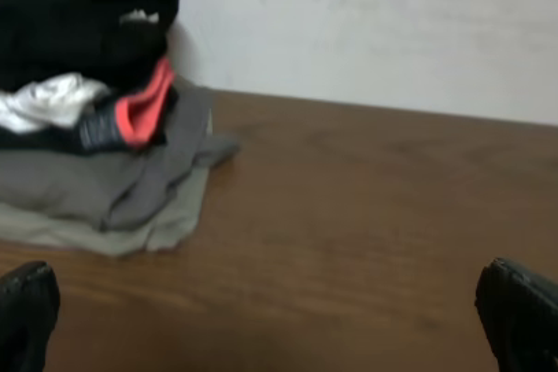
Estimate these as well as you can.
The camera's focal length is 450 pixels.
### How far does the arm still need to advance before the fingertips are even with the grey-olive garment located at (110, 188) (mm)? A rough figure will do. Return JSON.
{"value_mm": 221}

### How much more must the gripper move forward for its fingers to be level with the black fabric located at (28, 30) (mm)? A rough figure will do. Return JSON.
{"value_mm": 328}

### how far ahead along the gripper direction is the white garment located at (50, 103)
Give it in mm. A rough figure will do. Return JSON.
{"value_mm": 284}

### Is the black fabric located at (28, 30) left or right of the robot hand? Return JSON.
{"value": "left"}

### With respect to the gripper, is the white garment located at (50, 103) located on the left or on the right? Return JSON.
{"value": "left"}

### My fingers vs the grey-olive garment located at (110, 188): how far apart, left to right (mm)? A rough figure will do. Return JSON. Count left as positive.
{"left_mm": 127}

